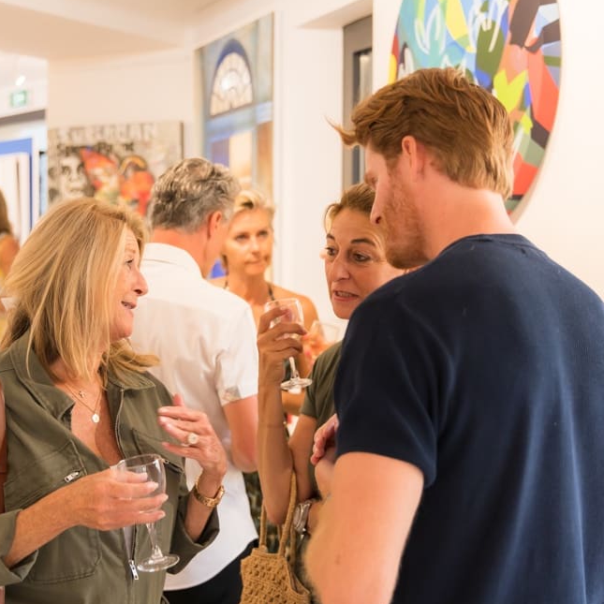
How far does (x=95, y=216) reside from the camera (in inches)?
72.6

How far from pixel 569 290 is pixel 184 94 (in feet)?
15.6

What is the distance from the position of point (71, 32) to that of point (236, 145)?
4.61ft

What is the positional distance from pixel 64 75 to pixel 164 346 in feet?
14.4

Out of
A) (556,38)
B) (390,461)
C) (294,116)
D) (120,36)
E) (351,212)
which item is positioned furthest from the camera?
(120,36)

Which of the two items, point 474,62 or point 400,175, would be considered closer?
point 400,175

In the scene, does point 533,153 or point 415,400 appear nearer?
point 415,400

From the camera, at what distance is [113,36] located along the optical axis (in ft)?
18.0

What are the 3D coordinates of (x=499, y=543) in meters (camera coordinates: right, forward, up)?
(0.25, 1.14, -0.30)

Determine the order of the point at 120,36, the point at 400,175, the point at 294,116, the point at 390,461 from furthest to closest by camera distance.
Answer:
1. the point at 120,36
2. the point at 294,116
3. the point at 400,175
4. the point at 390,461

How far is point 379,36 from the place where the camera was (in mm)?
3609

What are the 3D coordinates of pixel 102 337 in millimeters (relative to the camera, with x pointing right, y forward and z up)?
(-404, 1821, -72)

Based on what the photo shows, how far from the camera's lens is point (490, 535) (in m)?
1.15

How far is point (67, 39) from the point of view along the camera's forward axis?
5601 millimetres

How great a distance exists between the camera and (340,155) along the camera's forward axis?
4401 mm

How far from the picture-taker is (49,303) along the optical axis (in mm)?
1785

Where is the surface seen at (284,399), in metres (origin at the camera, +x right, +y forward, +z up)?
(-0.06, 3.13, -0.34)

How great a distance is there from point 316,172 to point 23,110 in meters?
5.92

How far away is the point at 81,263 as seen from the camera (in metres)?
1.80

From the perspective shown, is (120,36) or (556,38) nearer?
(556,38)

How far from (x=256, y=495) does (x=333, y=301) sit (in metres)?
0.87

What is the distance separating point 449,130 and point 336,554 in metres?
0.60

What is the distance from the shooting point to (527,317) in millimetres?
1140
